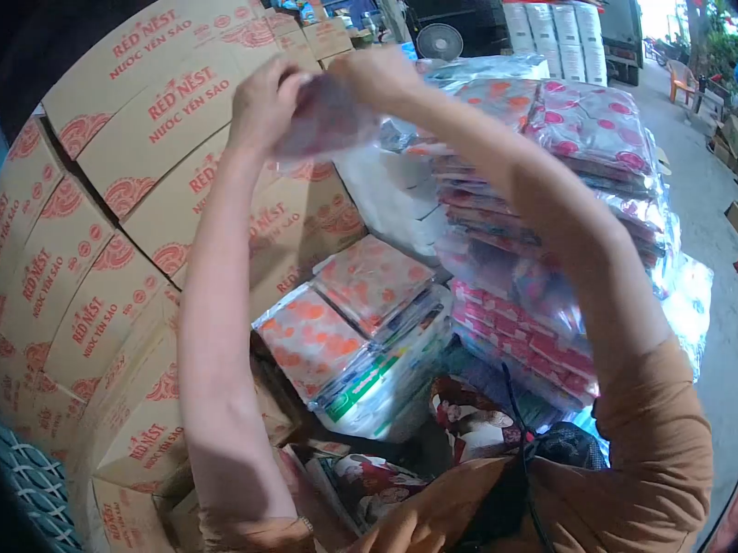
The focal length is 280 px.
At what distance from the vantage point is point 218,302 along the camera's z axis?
19.6cm

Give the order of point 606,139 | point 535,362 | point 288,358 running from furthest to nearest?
point 288,358
point 535,362
point 606,139

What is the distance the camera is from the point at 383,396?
693mm

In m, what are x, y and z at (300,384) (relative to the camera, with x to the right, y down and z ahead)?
(-0.163, 0.252, 0.614)

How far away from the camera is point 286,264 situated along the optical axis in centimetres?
86.9

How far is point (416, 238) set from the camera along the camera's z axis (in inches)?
28.44

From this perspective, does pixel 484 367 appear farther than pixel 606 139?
Yes

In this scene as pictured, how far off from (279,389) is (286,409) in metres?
0.088

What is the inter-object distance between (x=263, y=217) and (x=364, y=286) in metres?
0.349

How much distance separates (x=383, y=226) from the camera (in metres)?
0.823

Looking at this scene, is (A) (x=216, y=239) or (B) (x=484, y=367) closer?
(A) (x=216, y=239)

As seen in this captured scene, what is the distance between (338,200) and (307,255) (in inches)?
7.94

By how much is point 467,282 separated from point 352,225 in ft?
1.646

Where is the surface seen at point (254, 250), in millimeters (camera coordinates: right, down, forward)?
(-337, -74, 784)

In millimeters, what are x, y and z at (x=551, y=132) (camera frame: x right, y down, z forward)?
(253, -205, 300)

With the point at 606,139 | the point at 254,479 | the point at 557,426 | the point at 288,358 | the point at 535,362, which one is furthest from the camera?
the point at 288,358

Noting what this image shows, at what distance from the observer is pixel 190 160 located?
535 mm

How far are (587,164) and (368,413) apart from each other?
722 millimetres

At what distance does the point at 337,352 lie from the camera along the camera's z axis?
2.136 feet

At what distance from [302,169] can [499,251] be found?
579mm

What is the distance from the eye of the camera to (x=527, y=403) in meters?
0.548

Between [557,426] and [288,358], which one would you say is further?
[288,358]

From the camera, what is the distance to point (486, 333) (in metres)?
0.596
